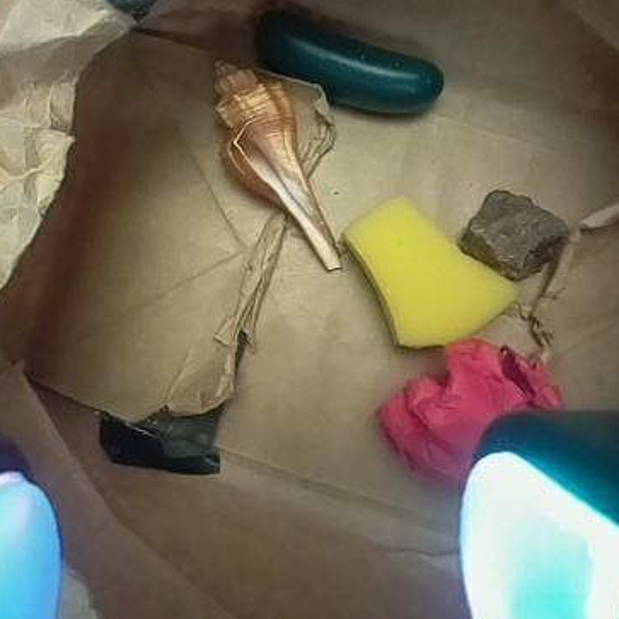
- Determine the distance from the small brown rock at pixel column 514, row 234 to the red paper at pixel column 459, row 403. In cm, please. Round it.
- Estimated: 6 cm.
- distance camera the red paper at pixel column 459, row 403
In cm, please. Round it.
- The red paper at pixel column 459, row 403 sits about 17 cm away.
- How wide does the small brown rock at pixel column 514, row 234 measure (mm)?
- 32 mm, roughly.
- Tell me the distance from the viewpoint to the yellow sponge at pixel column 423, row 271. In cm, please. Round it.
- 19 cm or so.
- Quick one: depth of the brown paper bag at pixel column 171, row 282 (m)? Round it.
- Roughly 0.23 m from the viewpoint.
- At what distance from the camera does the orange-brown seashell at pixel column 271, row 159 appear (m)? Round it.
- I'd say 0.21 m.
